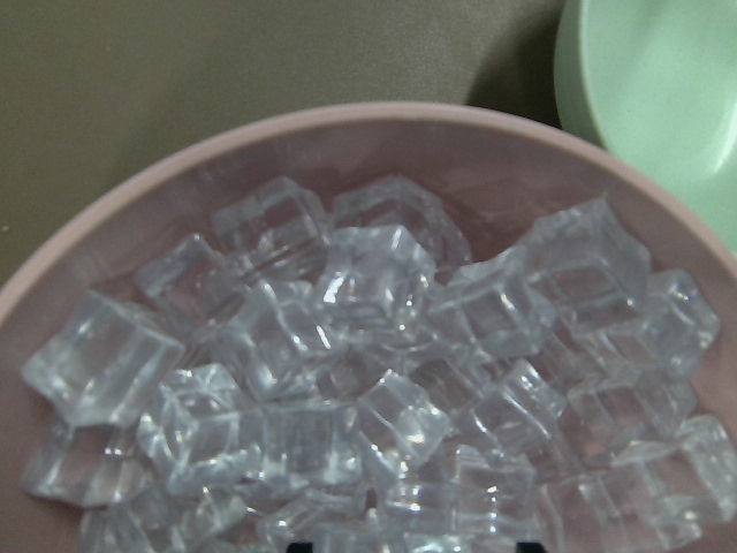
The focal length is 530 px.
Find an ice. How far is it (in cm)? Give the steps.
Location: (98, 369)
Edges: (62, 329), (147, 402)
Apparent size = sqrt((147 - 62)^2 + (402 - 329)^2) = 112 px
True size ≈ 2.7 cm
Depth = focal length * true size / apparent size = 530 * 2.7 / 112 = 12.8 cm
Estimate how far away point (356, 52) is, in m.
0.199
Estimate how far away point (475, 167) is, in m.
0.121
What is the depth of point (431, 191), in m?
0.132
